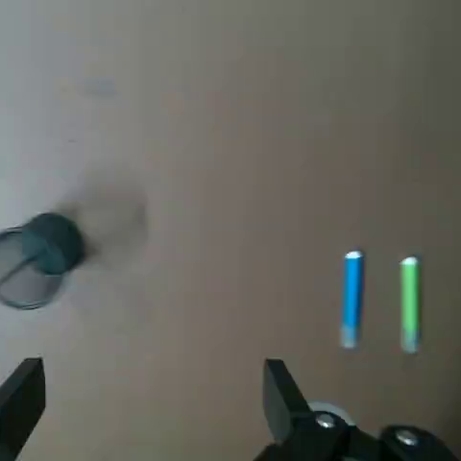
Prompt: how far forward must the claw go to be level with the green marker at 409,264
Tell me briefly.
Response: 0.323 m in the pointing direction.

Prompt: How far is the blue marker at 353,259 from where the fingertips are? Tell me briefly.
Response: My estimate: 0.399 m.

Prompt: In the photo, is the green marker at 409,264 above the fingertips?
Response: Yes.

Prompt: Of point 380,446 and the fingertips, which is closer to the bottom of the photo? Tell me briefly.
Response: Point 380,446 is nearer the bottom of the photo than the fingertips.

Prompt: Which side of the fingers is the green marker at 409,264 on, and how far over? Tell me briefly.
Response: For the green marker at 409,264: 0.309 m right.

